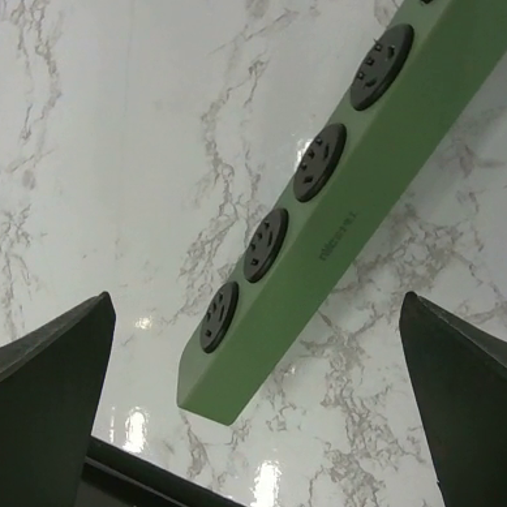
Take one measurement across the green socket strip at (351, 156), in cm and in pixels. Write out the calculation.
True span ≈ 4.4 cm
Opposite edges: (319, 133), (401, 193)
Apparent span = √((401 − 319)² + (193 − 133)²) = 102 px
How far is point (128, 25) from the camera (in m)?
0.29
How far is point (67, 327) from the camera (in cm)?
11.6
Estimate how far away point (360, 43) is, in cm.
23.7
